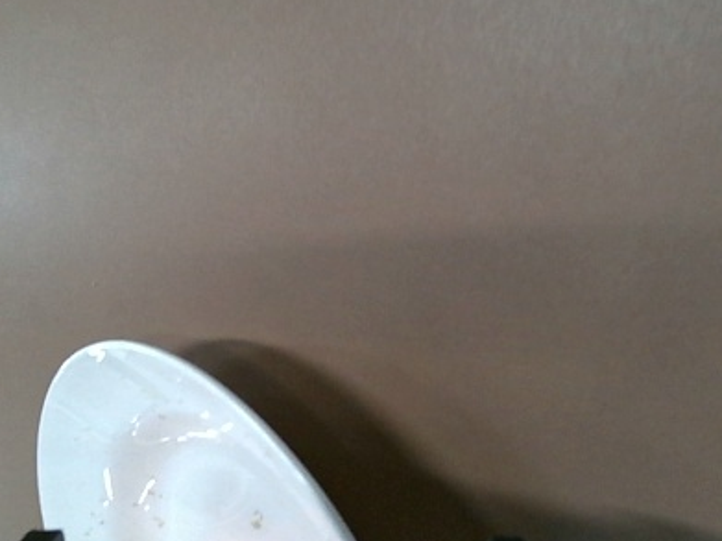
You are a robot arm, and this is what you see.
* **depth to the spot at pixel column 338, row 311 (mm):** 213
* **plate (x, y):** column 150, row 464
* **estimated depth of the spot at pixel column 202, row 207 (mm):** 248
